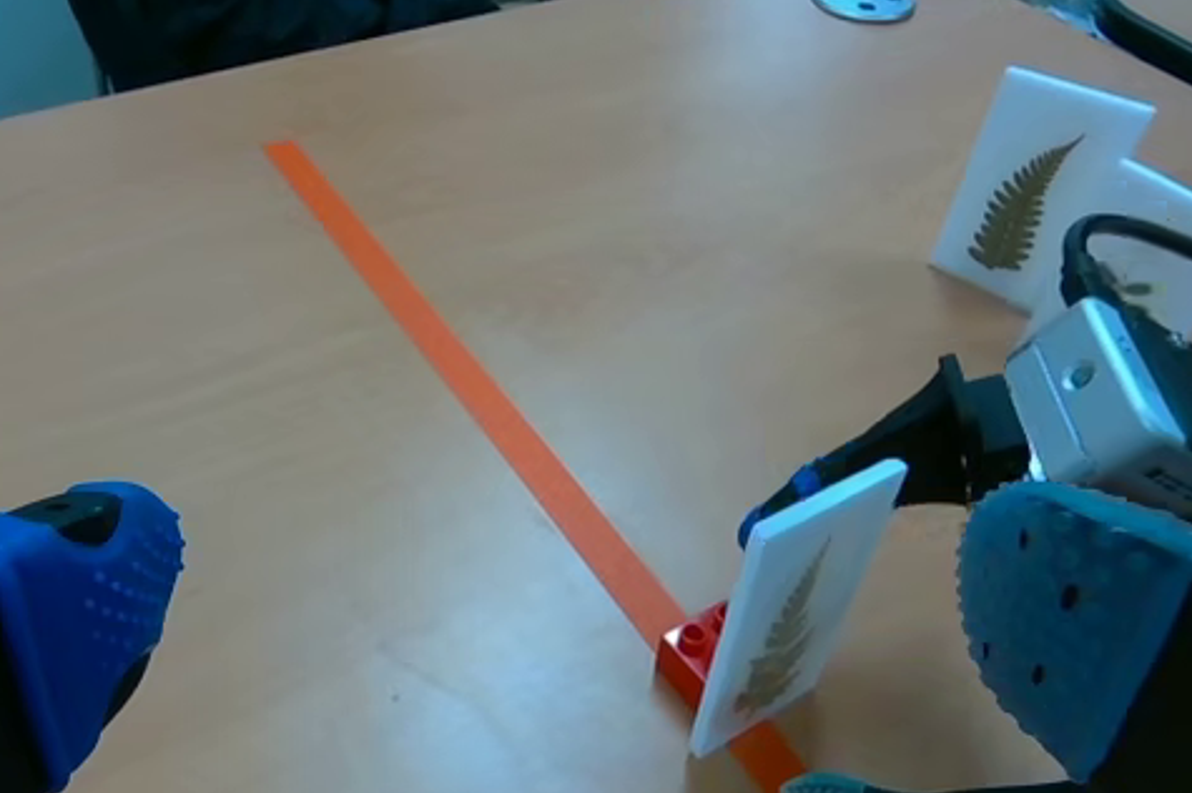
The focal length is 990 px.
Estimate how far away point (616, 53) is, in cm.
63.7
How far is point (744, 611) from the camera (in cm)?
27.1
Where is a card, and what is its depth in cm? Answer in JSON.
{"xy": [811, 550], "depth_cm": 27.1}
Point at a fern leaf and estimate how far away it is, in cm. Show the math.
Location: (1012, 222)
Edge pixels: (990, 267), (1043, 150)
Size in pixels = sqrt((1043 - 990)^2 + (267 - 150)^2) = 128 px
Actual size ≈ 6.0 cm
Distance from the camera = focal length * actual size / size in pixels = 990 * 6.0 / 128 = 46.4 cm
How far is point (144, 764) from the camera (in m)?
0.323
